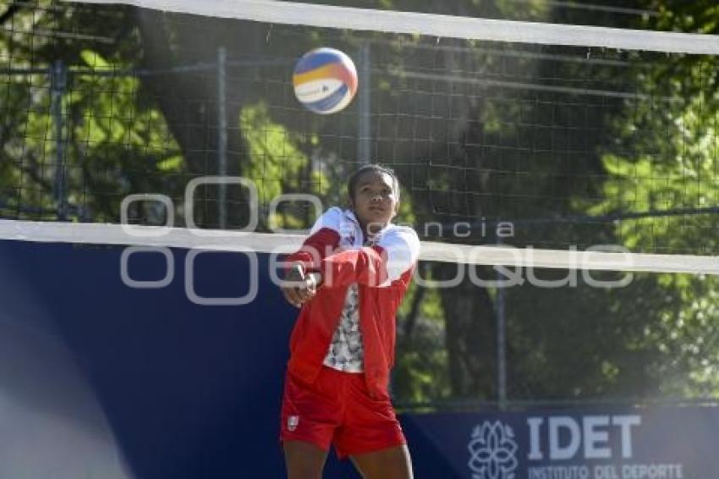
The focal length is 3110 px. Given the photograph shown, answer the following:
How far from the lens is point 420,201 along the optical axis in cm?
2384

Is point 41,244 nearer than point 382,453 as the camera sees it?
No

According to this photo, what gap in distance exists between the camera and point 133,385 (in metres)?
17.4

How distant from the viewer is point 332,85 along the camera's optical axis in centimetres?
1577

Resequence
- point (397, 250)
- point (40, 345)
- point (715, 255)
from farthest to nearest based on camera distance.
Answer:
point (715, 255) > point (40, 345) > point (397, 250)

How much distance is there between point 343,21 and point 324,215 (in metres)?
3.73

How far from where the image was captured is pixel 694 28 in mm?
29500

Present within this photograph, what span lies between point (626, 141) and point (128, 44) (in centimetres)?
456

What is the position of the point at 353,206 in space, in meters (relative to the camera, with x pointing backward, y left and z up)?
(-13.91, 0.03, 0.15)

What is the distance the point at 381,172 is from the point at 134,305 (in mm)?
4075

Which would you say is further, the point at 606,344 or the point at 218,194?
the point at 606,344

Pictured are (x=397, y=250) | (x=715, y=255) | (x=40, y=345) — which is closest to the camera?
(x=397, y=250)

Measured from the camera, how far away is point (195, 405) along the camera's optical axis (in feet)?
58.2

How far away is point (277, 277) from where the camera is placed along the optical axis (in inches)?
712

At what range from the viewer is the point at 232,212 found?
69.7 ft

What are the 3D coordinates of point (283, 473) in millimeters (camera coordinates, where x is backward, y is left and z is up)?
(-18156, 442, -1366)

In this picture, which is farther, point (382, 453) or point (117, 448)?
point (117, 448)

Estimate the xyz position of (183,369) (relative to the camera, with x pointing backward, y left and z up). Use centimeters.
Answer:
(-1767, 100, -74)

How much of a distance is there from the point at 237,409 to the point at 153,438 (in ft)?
2.06

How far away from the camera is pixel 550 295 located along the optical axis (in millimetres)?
25625

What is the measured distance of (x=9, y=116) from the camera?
2480 centimetres

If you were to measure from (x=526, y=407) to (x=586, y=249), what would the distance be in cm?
242

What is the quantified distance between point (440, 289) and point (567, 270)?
2935 mm
